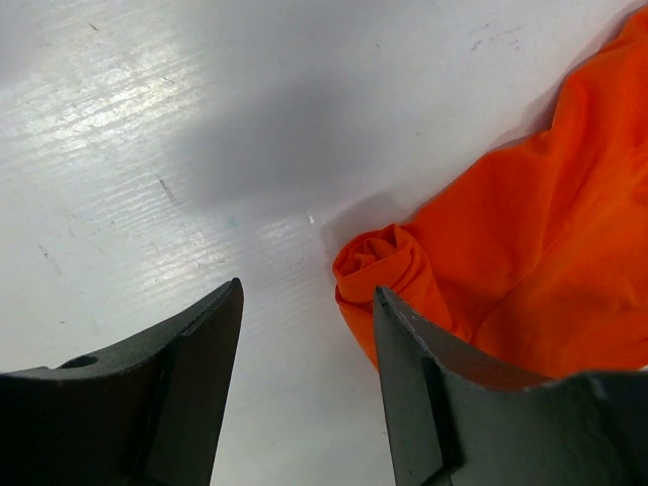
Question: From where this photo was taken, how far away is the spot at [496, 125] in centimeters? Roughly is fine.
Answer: 21 cm

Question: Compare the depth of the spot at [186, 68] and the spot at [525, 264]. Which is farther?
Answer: the spot at [525, 264]

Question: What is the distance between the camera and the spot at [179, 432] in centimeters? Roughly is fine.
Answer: 9 cm

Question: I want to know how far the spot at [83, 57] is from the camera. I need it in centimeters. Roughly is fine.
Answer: 16 cm

